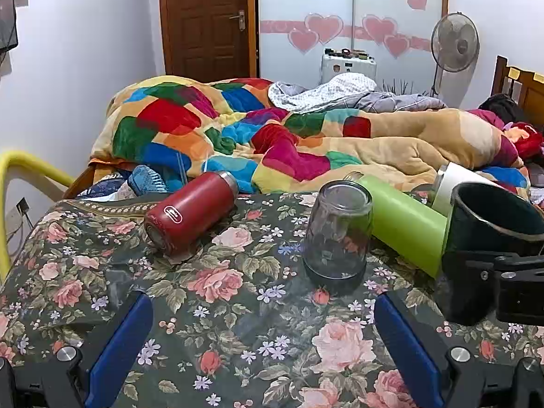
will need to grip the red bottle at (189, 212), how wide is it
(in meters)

0.058

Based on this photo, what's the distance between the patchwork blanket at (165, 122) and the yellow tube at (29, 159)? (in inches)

33.1

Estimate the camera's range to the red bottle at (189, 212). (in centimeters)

31.3

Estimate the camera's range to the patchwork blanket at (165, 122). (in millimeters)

683

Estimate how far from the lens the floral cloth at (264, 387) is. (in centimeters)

20.5

